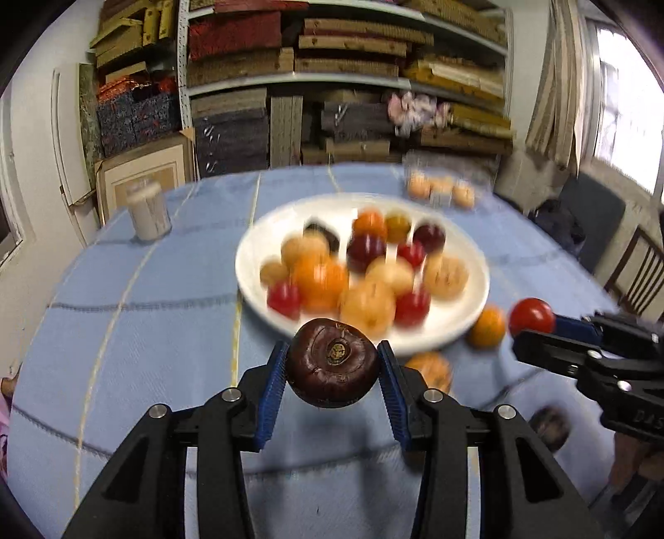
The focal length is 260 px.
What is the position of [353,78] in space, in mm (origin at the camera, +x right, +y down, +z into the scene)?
(98, -1004, 957)

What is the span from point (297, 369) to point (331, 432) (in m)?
0.08

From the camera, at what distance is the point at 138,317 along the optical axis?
0.21 metres

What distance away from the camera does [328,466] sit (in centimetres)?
12.9

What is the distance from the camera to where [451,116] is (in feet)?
3.47

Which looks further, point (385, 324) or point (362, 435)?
point (385, 324)

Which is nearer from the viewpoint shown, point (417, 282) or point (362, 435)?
point (362, 435)

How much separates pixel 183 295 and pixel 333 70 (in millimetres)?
1246

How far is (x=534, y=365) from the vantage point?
0.10 metres

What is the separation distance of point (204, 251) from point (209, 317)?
121 mm

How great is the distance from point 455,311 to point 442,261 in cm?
4.9

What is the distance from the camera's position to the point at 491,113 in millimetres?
1082

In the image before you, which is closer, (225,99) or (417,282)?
(417,282)

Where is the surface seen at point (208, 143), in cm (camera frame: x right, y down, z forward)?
(-63.4, -70.3, 104.4)

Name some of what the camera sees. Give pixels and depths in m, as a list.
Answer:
- dark brown fruit (332, 365): 0.104 m
- tomato (530, 317): 0.106 m
- blue-clothed bench (145, 353): 0.180 m
- white plate (468, 307): 0.203 m
- pale can (149, 214): 0.298 m
- orange (486, 327): 0.180 m

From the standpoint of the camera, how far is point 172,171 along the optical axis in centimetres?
97.5

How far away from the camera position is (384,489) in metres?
0.12

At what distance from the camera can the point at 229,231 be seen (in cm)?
33.8
